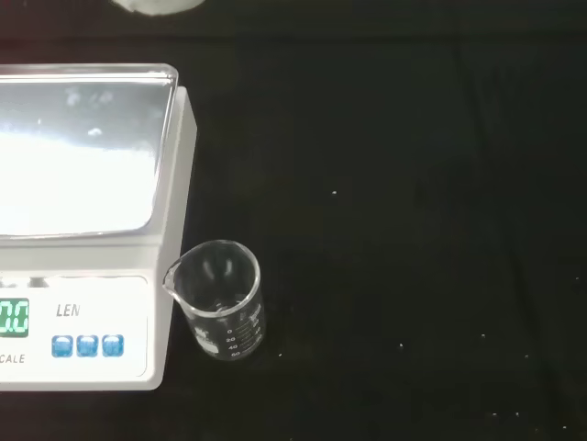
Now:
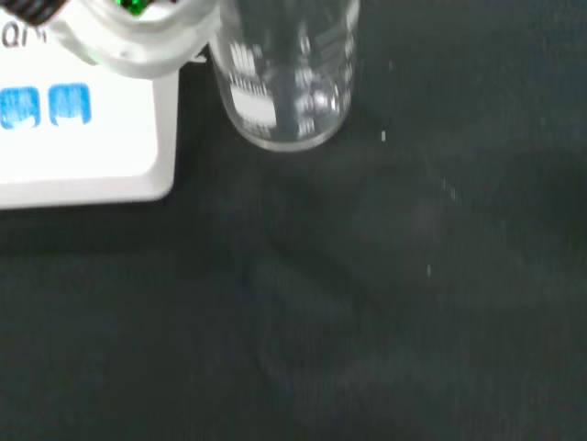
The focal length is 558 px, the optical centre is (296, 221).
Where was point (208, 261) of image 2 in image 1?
[178, 428]
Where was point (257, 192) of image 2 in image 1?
[208, 387]
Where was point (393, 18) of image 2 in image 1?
[296, 275]
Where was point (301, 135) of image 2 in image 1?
[233, 356]
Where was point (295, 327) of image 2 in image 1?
out of view
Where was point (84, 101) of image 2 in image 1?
[120, 344]
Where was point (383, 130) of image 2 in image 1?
[281, 350]
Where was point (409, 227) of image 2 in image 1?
[286, 412]
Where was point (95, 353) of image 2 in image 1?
out of view
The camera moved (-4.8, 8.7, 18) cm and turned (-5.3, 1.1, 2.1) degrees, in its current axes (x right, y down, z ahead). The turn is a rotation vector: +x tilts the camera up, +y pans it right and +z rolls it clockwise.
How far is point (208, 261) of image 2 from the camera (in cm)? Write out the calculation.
Match in image 1: (178, 428)
Lens distortion: small
Corrected for the turn = (178, 428) rotated by (5.3, -1.1, -2.1) degrees = (177, 376)
Shift in y = 376 - 261 = 115 px
Pixels from centre = 376 - 221 = 155 px
Depth = (focal length × move down - pixels from centre × move ahead) / shift = (558 × 8.7 - 155 × 18) / 115 = (4854.6 - 2790) / 115 = 2064.6 / 115 = 18.0 cm
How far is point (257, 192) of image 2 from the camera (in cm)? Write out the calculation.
Match in image 1: (208, 387)
Lens distortion: small
Corrected for the turn = (208, 387) rotated by (5.3, -1.1, -2.1) degrees = (204, 336)
Shift in y = 336 - 192 = 144 px
Pixels from centre = 336 - 221 = 115 px
Depth = (focal length × move down - pixels from centre × move ahead) / shift = (558 × 8.7 - 115 × 18) / 144 = (4854.6 - 2070) / 144 = 2784.6 / 144 = 19.3 cm
